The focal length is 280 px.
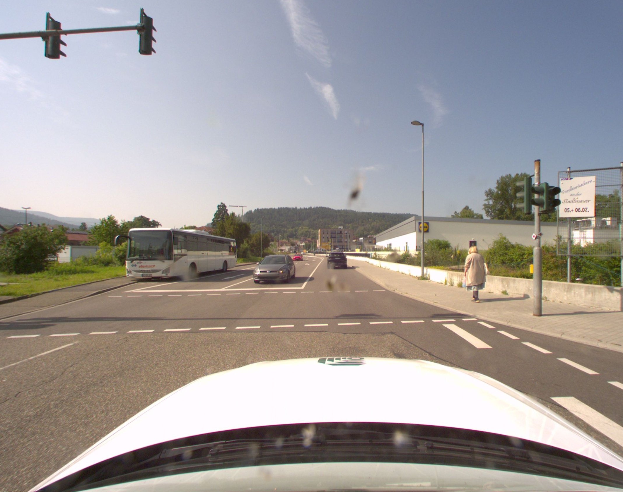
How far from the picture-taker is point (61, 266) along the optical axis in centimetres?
2359

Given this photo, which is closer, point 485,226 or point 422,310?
point 422,310

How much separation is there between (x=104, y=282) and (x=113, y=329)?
1103 centimetres

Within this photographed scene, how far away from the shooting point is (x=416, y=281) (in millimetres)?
12878

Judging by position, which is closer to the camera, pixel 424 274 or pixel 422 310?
pixel 422 310

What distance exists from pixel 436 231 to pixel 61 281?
175 ft

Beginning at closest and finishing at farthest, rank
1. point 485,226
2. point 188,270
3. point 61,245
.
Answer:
point 188,270
point 61,245
point 485,226

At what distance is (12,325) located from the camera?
7.05 meters

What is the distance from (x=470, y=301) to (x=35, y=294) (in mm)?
14632

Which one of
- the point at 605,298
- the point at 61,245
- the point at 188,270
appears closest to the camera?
the point at 605,298

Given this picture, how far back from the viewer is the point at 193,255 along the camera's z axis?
19.0m

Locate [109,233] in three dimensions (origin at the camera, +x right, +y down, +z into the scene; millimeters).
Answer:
(-31815, -1872, 48634)

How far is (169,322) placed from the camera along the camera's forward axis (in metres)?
6.77

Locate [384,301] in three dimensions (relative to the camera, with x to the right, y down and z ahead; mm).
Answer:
(2204, 1651, 8280)

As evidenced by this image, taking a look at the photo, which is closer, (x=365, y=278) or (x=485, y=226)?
(x=365, y=278)

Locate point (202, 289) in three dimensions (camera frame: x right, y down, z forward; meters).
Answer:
(-4.73, 1.89, 13.06)

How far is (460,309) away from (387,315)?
204 cm

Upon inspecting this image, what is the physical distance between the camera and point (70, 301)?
10.2m

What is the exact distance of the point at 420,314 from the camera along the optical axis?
6.67 m

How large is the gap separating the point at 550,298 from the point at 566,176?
3.77 m

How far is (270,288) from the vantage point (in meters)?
12.5

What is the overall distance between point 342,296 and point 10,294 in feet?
36.3

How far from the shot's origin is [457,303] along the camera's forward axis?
7.55 metres
